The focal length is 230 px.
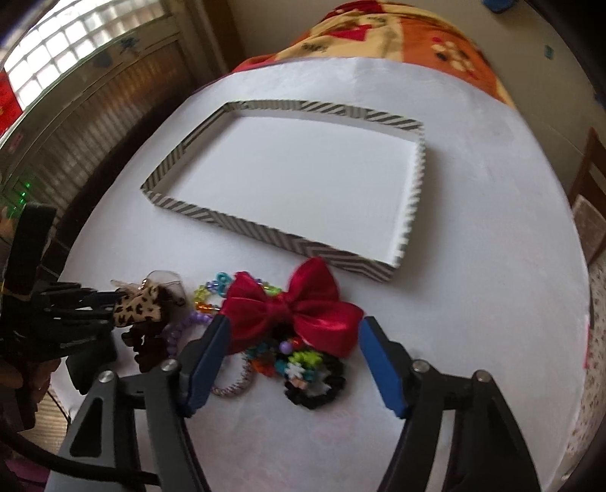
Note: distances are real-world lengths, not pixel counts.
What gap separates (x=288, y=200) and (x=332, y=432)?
226 mm

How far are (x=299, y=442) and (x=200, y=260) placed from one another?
0.20 metres

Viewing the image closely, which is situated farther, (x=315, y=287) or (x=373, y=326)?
(x=315, y=287)

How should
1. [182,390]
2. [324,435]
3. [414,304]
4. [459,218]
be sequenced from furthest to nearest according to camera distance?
[459,218] → [414,304] → [324,435] → [182,390]

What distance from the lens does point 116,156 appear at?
1.385 ft

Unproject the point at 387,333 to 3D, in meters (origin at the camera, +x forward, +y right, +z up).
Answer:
(0.169, 0.076, -0.060)

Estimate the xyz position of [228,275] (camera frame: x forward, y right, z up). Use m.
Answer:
(0.216, -0.061, -0.016)

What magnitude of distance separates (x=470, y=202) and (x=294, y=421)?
0.29 metres

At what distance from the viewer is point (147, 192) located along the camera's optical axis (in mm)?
256

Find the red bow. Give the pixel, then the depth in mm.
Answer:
(292,307), 167 mm

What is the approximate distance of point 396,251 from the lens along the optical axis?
18.8 cm

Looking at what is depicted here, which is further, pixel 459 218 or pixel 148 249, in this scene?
pixel 148 249

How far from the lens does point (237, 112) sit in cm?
35.0

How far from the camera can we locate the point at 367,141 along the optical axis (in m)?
0.27

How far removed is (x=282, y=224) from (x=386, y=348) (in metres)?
0.17

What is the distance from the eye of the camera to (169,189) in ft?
0.97

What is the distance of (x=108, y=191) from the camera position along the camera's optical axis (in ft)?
1.16

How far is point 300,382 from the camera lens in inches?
5.77
